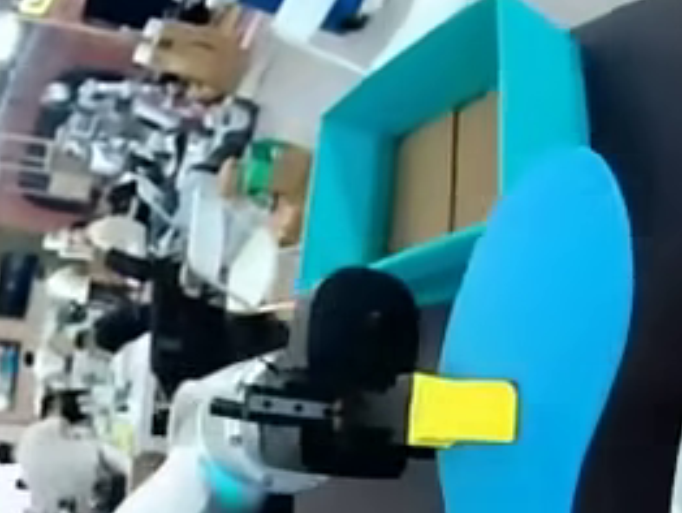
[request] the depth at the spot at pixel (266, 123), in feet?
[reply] About 13.4 ft.
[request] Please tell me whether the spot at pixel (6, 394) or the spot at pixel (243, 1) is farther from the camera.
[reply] Farther: the spot at pixel (6, 394)
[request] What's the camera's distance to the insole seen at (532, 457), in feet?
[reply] That's 0.6 ft.
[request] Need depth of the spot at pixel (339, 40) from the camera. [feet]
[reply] Depth: 11.0 ft.
